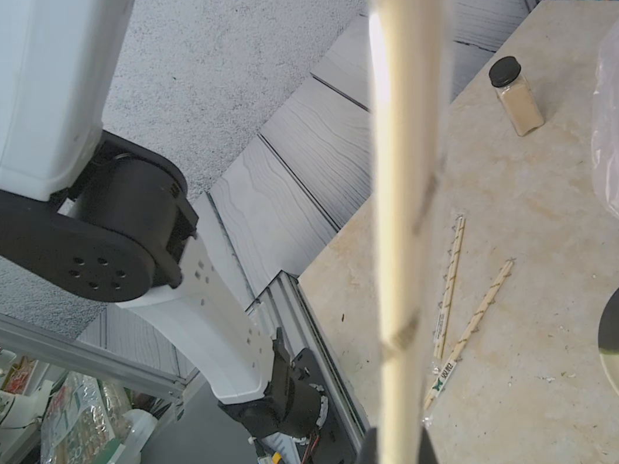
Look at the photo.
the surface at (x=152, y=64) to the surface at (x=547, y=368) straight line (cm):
60.9
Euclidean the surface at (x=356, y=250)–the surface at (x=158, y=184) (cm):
41.5
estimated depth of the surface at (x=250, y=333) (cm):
44.1
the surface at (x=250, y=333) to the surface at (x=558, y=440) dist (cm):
31.5
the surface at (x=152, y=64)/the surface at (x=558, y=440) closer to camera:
surface at (x=558, y=440)
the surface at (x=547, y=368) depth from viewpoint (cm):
36.1
